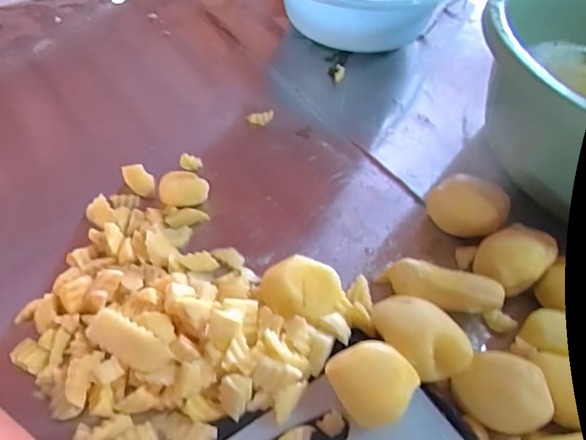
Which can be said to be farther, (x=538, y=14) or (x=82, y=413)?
(x=538, y=14)

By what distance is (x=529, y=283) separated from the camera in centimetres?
41.7

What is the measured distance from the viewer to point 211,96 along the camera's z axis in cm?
197.7

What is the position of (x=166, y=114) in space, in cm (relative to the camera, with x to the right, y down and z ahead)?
(-54.5, -45.7, 208.8)

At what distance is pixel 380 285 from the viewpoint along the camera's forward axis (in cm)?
45.1

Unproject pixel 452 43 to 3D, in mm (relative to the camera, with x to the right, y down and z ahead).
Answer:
(242, -268, 736)

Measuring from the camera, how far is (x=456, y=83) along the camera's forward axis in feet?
2.152

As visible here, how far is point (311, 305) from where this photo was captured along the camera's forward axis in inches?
15.94

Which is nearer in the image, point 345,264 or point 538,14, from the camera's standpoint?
point 345,264

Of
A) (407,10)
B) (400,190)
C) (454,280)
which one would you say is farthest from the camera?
(407,10)

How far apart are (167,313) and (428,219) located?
10.93 inches

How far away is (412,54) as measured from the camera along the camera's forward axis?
72.4cm

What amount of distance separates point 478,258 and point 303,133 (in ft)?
0.840

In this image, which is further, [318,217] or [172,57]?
[172,57]

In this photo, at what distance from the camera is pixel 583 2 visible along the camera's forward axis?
0.568 meters

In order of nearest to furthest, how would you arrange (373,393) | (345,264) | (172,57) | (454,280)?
(373,393)
(454,280)
(345,264)
(172,57)

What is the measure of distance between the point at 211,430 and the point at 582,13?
0.621 metres

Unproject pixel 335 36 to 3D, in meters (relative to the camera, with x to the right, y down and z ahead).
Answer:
(0.058, -0.250, 0.658)

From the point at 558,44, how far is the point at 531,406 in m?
0.500

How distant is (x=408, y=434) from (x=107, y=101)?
7.041 feet

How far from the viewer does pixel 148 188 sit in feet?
1.642

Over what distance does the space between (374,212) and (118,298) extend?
0.262 meters

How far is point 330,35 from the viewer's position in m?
0.659
